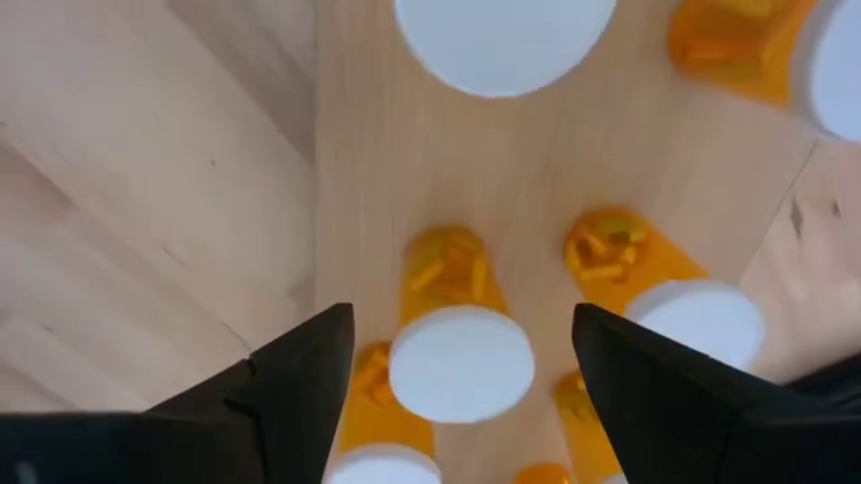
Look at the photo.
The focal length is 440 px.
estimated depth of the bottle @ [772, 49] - 105 millimetres
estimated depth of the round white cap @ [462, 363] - 132 millimetres
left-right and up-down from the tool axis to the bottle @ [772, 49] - 74 millimetres right; 64 millimetres up
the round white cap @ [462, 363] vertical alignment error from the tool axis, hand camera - 24 millimetres down
